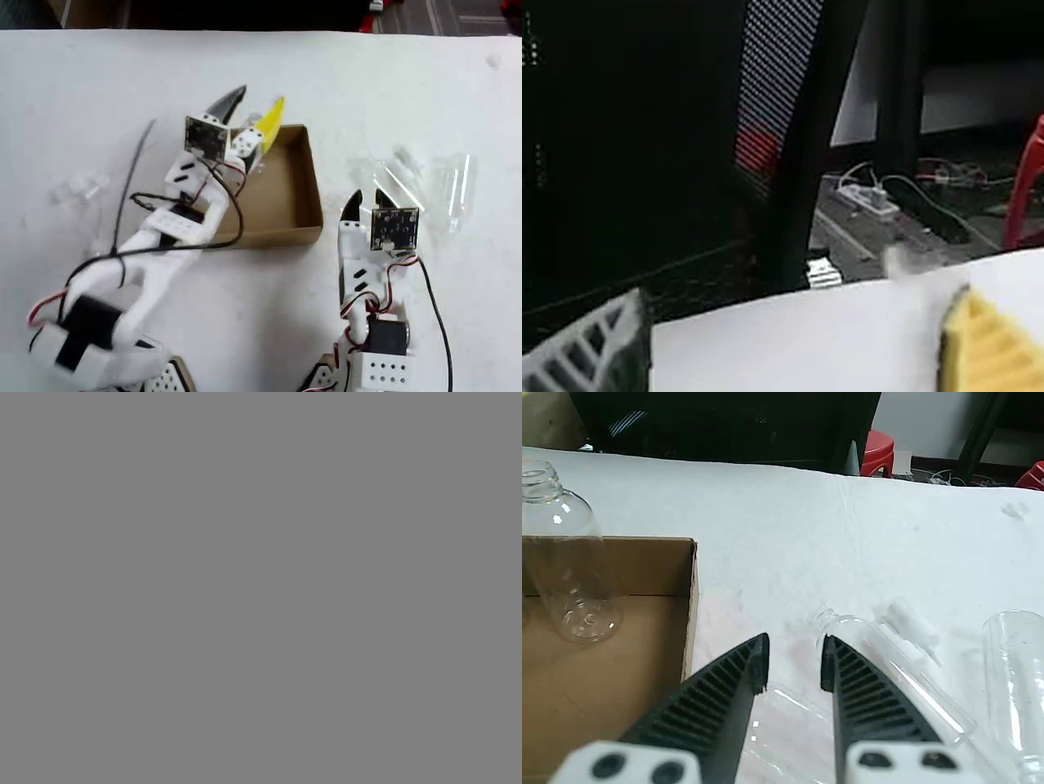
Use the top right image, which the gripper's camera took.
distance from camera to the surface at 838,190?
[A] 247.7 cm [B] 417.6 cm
A
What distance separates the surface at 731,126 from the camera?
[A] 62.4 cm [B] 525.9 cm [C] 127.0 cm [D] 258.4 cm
A
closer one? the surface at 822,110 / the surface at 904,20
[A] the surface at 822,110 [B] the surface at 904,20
A
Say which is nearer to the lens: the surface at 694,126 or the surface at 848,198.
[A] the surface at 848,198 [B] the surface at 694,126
B
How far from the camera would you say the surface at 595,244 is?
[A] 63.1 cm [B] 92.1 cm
A
